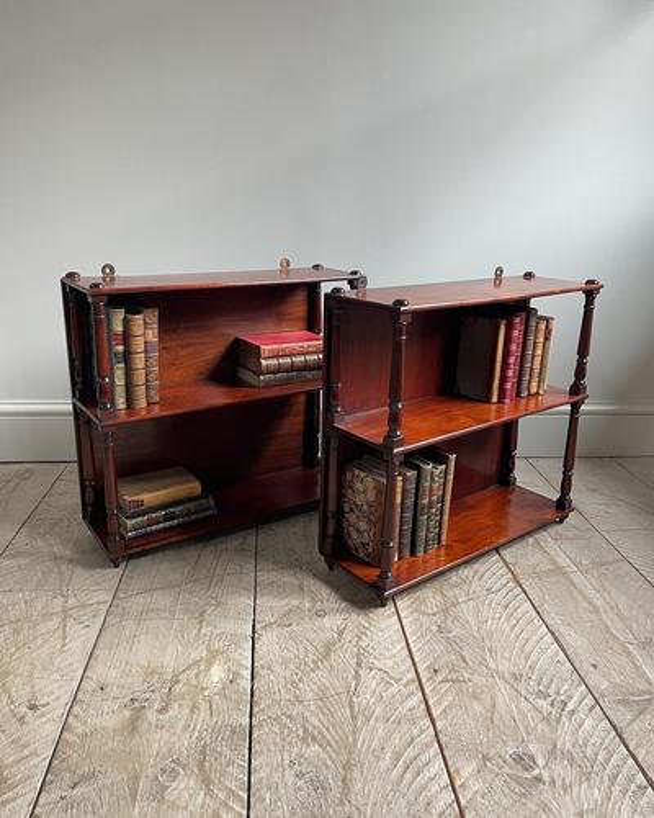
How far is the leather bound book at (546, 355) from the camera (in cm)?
224.2
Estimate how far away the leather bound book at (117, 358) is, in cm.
195.3
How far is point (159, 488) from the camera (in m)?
2.186
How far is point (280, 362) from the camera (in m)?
2.229
